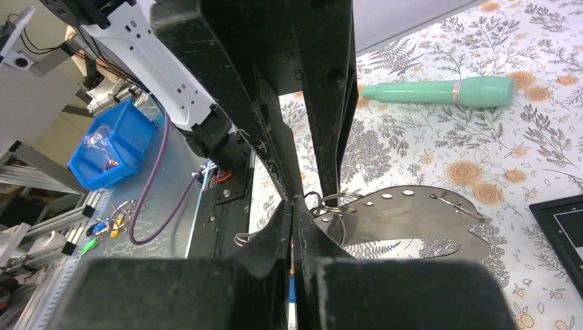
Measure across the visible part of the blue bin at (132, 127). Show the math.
Real size ≈ 24.5 cm
Edges: (77, 178), (147, 119)
Size in pixels = √((147 − 77)² + (178 − 119)²) = 92 px
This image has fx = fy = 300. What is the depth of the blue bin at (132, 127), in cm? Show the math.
Distance from the camera = focal length × real size ÷ size in pixels = 300 × 24.5 ÷ 92 = 79.9 cm
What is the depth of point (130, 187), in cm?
77.1
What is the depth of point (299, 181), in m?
0.176
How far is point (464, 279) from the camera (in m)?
0.032
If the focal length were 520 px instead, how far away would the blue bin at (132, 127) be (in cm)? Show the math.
Distance from the camera = focal length × real size ÷ size in pixels = 520 × 24.5 ÷ 92 = 138.5 cm
